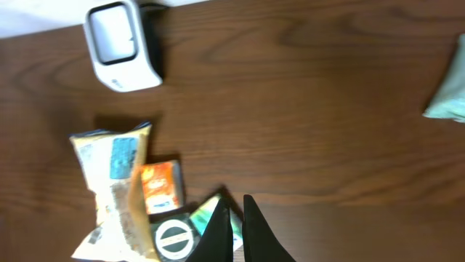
Measured side to side, is the orange packet seen at (160, 175) larger than 0.1 m? Answer: No.
What depth would a depth sensor at the camera report for the orange packet seen at (160, 175)? (in m) Digits only. Answer: 0.353
